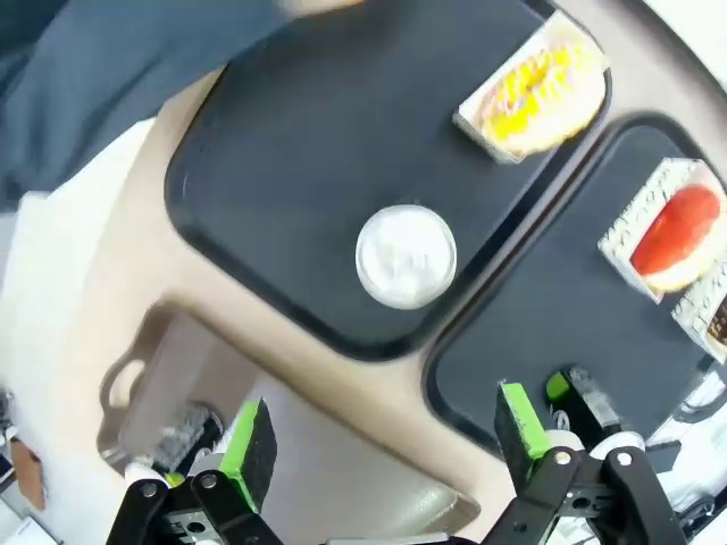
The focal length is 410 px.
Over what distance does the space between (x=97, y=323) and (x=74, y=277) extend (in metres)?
0.056

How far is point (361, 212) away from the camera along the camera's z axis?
12.57 inches

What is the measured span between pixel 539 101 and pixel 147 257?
34.6 cm

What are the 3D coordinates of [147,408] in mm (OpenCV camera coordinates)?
(-251, 127, 400)

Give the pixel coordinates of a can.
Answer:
[406, 256]

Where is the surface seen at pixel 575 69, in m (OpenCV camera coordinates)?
(0.118, -0.130, 0.193)

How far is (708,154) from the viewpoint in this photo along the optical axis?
27.5 centimetres

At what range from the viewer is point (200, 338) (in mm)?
366

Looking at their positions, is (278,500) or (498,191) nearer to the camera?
(498,191)

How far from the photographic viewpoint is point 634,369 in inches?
13.63

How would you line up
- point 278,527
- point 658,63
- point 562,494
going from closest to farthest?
1. point 562,494
2. point 658,63
3. point 278,527

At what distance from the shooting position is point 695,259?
22.2 cm

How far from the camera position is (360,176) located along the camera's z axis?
31.0cm

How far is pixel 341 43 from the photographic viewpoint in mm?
277

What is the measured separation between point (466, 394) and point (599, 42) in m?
0.334

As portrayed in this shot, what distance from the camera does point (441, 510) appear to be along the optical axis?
16.23 inches

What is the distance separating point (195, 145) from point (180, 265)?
108 mm

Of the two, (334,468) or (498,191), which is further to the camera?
(334,468)
